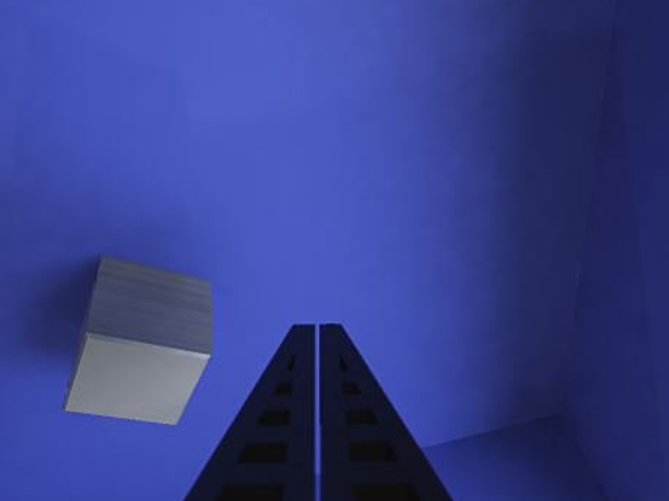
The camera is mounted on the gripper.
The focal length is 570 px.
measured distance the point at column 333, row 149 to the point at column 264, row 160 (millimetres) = 18
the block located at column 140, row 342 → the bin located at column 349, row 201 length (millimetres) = 66
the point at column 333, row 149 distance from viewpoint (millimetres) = 148
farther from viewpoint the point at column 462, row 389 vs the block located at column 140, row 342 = point at column 462, row 389
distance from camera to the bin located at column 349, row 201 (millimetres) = 159
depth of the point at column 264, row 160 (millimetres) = 147
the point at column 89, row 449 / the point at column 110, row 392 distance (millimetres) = 80
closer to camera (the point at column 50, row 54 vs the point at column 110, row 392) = point at column 50, row 54
